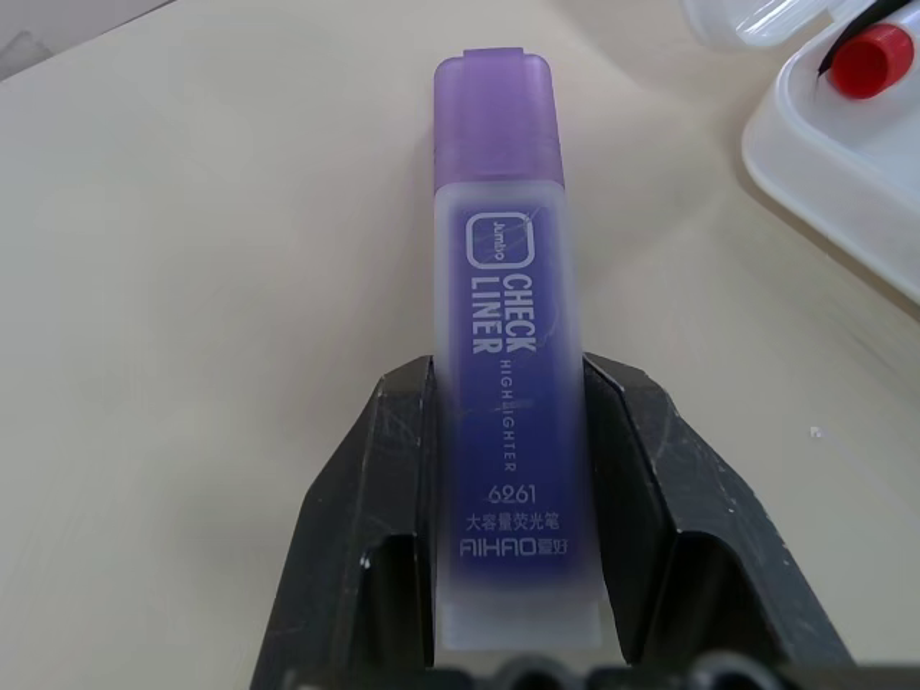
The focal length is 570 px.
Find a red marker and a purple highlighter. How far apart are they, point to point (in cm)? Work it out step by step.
Red marker: at (873, 61), depth ≈ 12.1 cm
Purple highlighter: at (519, 571), depth ≈ 7.6 cm
Gap in the image plane ≈ 12.2 cm
Depth gap = 12.1 - 7.6 = 4.5 cm
Distance = √(gap in the image plane² + depth gap²) = √(12.2² + 4.5²) = 13.0 cm
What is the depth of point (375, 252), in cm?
12.0
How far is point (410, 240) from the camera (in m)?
0.121
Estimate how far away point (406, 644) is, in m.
0.063
